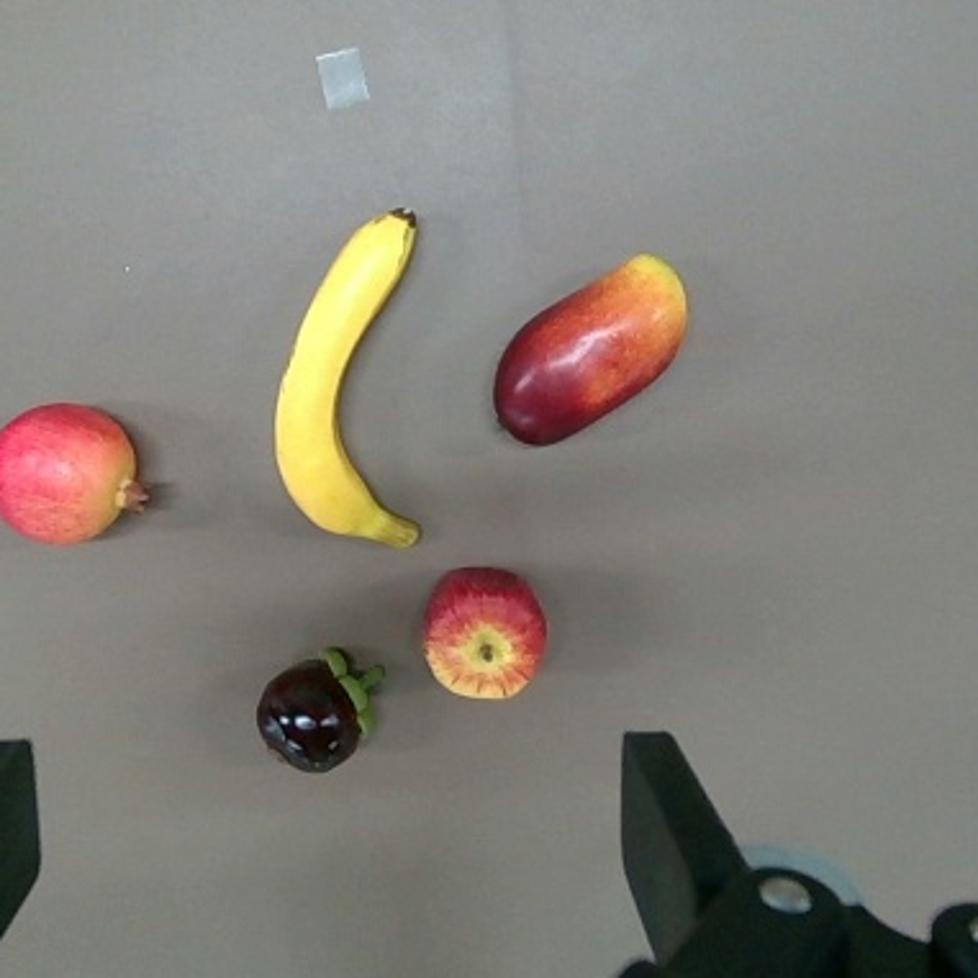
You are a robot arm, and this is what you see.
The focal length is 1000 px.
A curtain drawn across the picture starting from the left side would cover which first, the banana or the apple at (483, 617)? the banana
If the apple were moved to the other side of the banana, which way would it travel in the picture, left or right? left
